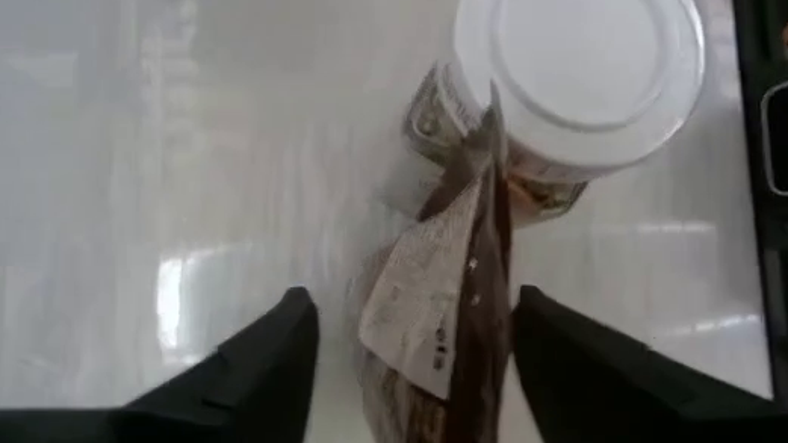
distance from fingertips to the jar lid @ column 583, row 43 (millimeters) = 63
